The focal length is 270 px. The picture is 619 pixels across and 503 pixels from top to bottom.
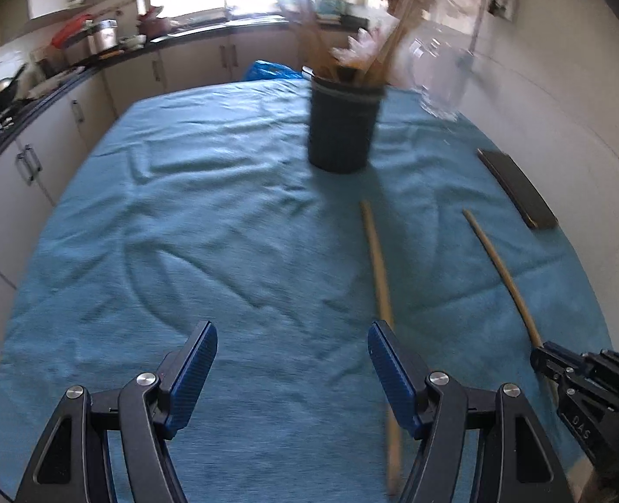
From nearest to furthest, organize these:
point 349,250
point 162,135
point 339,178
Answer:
point 349,250, point 339,178, point 162,135

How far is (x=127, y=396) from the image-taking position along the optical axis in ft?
0.191

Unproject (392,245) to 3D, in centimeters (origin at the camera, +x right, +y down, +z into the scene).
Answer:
(7.1, -0.5, 22.3)

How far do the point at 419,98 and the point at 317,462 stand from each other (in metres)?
0.634

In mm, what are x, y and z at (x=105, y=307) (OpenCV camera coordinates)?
(-162, 45, 165)

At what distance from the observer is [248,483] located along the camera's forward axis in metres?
0.107

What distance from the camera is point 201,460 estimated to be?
0.369 feet

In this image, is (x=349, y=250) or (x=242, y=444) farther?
(x=349, y=250)

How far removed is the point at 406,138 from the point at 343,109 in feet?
0.560

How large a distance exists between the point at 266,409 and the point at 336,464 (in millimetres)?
55

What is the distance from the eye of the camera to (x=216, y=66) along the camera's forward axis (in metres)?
1.081

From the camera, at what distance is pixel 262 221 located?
229 millimetres

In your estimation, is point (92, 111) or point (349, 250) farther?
point (92, 111)

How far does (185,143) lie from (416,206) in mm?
293

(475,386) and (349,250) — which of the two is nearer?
(475,386)

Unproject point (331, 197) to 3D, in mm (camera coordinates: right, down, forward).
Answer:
(22, -52, 254)

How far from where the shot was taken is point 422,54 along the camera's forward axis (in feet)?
1.252

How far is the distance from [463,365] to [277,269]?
0.523 ft

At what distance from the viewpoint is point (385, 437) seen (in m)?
0.130

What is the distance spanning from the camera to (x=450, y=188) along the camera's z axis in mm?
282

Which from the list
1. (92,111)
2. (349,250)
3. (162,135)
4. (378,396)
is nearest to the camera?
(378,396)

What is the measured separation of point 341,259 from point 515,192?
0.294 m

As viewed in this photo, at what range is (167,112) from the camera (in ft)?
1.247
